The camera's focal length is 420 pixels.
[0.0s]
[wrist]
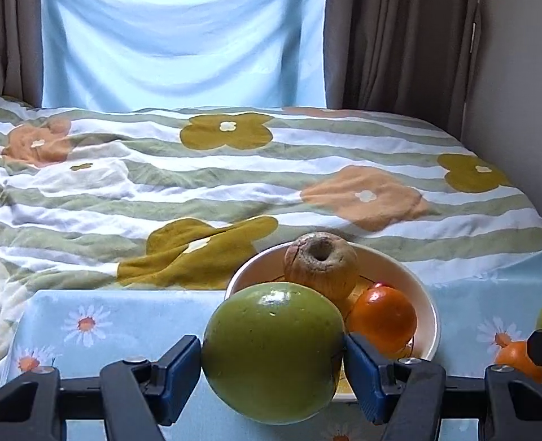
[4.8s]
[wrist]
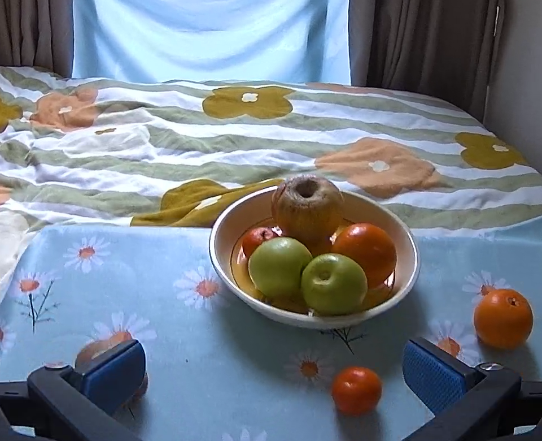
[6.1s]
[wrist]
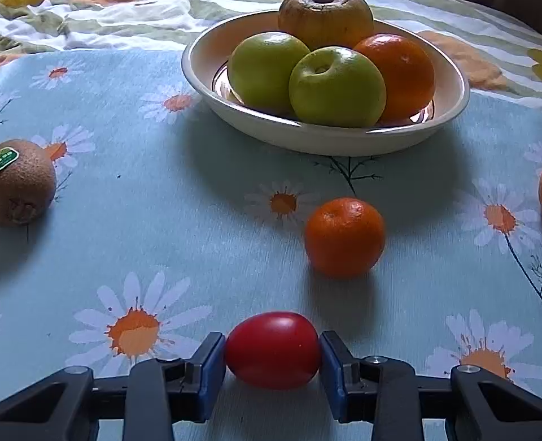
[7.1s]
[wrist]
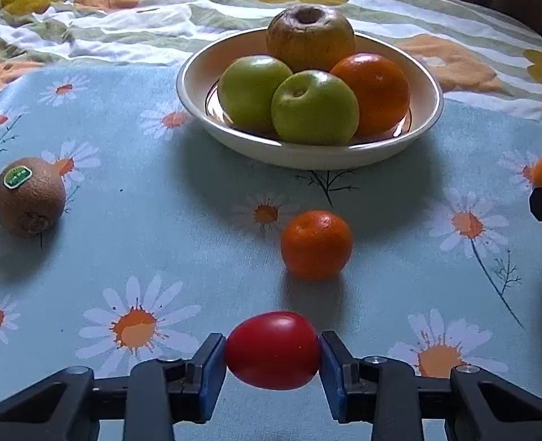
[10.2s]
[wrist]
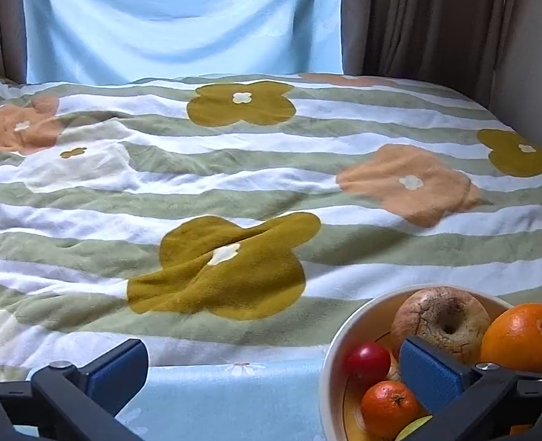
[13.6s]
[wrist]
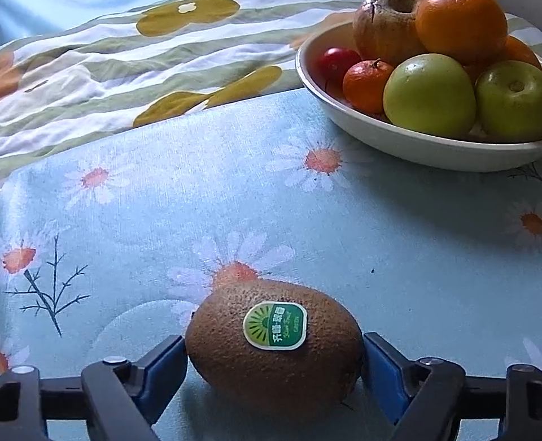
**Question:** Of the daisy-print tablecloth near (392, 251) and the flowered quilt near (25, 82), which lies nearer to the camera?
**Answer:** Comparing how far the daisy-print tablecloth near (392, 251) and the flowered quilt near (25, 82) are from the camera, the nearer is the daisy-print tablecloth.

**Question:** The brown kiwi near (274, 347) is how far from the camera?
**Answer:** The scene depth at the brown kiwi near (274, 347) is 4.8 inches.

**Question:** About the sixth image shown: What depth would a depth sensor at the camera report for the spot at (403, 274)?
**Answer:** The spot at (403, 274) is at a depth of 7.2 inches.

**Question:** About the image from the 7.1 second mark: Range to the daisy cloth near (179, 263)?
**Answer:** Seen from the camera, the daisy cloth near (179, 263) lies at a depth of 8.9 inches.

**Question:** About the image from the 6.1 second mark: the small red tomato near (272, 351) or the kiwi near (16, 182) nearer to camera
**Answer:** Between the small red tomato near (272, 351) and the kiwi near (16, 182), the one that comes first in depth is the small red tomato.

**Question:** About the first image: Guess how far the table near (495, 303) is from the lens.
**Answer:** The camera is separated from the table near (495, 303) by 16.7 inches.

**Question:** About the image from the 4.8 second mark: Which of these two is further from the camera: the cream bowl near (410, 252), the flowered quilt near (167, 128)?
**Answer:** Given the cream bowl near (410, 252) and the flowered quilt near (167, 128), the farther one from the lens is the flowered quilt.

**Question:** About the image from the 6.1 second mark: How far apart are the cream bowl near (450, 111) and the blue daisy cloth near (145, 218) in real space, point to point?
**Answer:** Between the cream bowl near (450, 111) and the blue daisy cloth near (145, 218), the distance is 7.3 inches.

